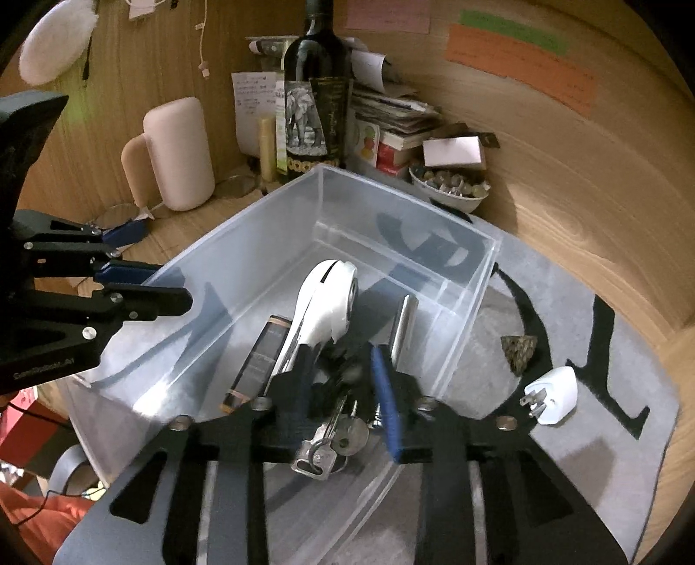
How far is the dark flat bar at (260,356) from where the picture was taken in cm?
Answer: 16.9 centimetres
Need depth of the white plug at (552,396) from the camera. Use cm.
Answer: 13.5 centimetres
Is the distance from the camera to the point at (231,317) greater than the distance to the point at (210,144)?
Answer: nope
